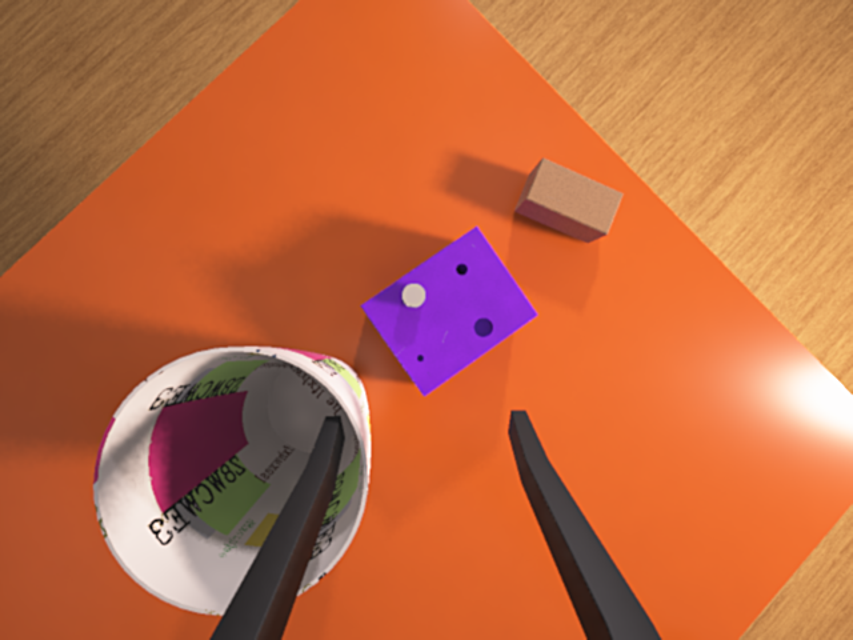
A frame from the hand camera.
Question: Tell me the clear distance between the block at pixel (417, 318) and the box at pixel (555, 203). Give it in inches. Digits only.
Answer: 1.7

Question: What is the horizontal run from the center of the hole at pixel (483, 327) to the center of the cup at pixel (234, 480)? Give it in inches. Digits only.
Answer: 4.8

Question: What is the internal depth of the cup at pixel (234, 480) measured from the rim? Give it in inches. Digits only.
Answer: 4.9

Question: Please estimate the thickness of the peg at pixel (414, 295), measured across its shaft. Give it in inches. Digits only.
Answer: 0.5

